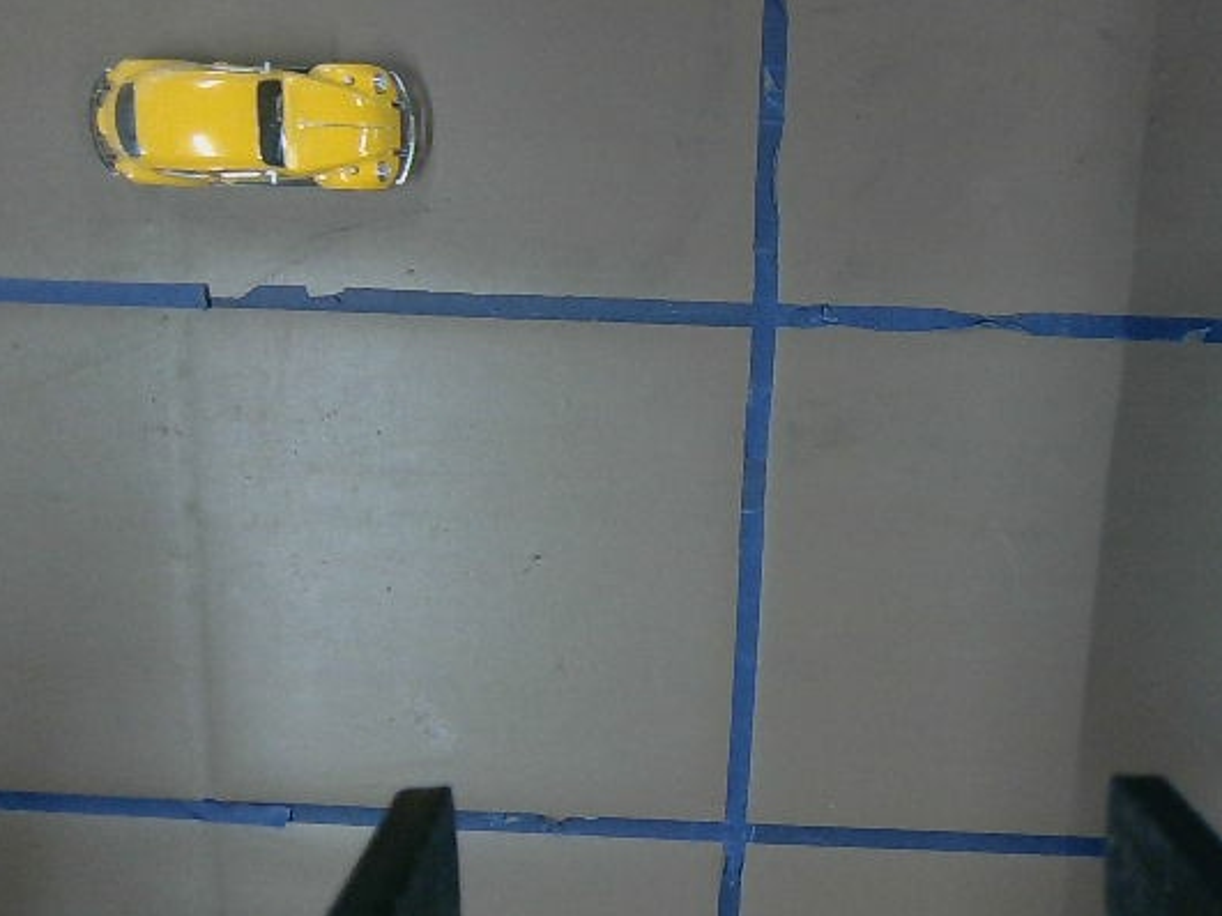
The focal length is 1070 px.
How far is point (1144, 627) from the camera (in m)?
0.469
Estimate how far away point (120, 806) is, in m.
0.499
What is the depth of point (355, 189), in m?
0.424
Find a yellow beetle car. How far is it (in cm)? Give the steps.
Position in the image: (176, 123)
Endpoints: (92, 123), (417, 127)
Apparent size = sqrt((417 - 92)^2 + (127 - 123)^2) = 325 px
Actual size ≈ 12.6 cm
Distance = focal length * actual size / apparent size = 1070 * 12.6 / 325 = 41.5 cm
